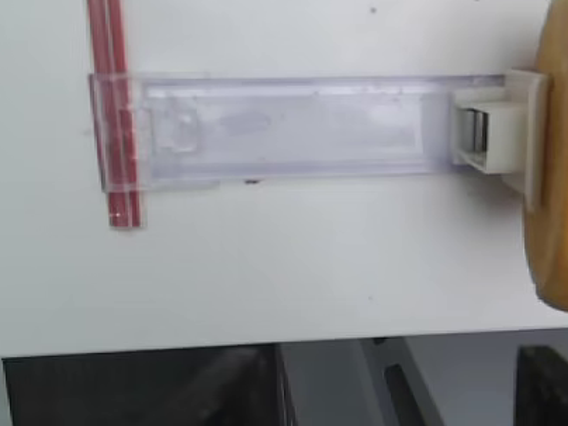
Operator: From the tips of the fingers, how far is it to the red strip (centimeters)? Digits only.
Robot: 15.8
